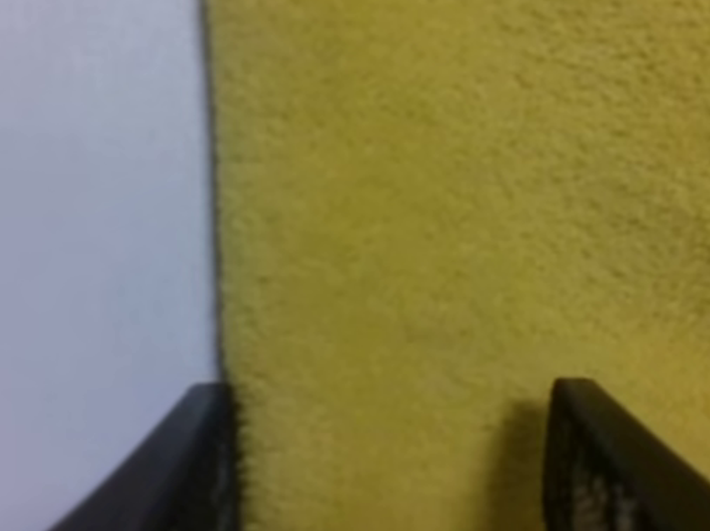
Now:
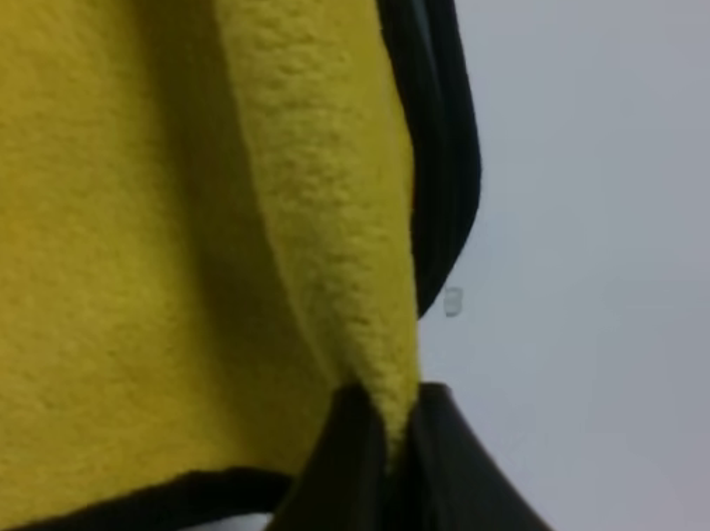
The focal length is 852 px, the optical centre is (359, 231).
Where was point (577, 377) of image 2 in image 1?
out of view
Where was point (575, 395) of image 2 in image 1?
out of view
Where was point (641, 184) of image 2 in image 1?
out of view
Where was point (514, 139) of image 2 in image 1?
out of view
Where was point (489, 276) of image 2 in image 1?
out of view
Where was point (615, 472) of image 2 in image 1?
out of view
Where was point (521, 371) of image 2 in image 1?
out of view
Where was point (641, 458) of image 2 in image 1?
out of view
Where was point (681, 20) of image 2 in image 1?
out of view
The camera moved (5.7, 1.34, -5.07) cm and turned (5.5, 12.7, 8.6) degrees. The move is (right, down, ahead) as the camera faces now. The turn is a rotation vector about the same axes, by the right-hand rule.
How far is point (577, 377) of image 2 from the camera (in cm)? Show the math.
Same point in image 1: out of view, so can't triangulate
Estimated depth ≈ 20.1 cm
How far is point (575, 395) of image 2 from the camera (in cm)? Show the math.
Same point in image 1: out of view, so can't triangulate
Estimated depth ≈ 20.1 cm
